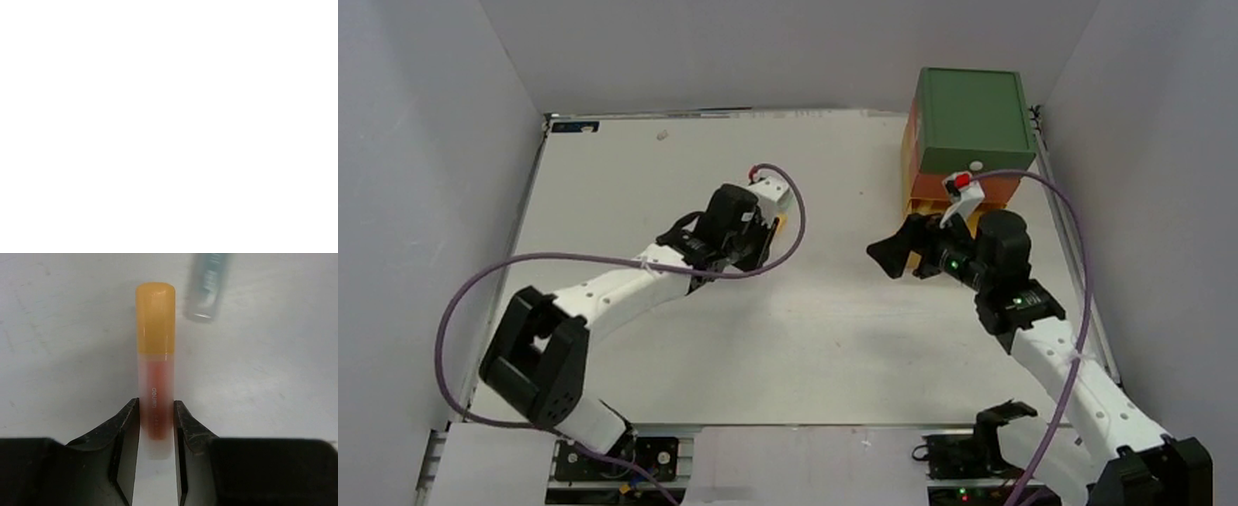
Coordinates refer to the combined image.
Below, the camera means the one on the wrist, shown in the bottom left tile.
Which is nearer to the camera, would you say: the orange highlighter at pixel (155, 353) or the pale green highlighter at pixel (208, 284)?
The orange highlighter sits closer.

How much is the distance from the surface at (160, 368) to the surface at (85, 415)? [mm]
Close to 96 millimeters.

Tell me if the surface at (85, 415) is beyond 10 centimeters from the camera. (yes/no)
yes

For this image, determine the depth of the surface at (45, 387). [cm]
Roughly 18.0 centimeters from the viewpoint.

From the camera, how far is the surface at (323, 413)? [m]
Roughly 0.173 meters from the viewpoint.

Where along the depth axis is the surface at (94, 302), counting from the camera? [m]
Approximately 0.162 meters.

